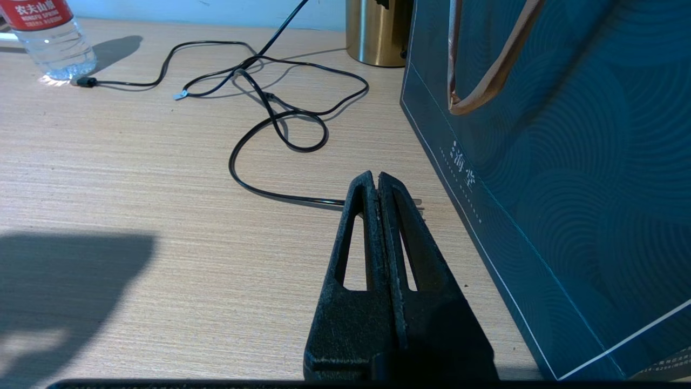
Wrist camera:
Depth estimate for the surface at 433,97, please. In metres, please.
0.315
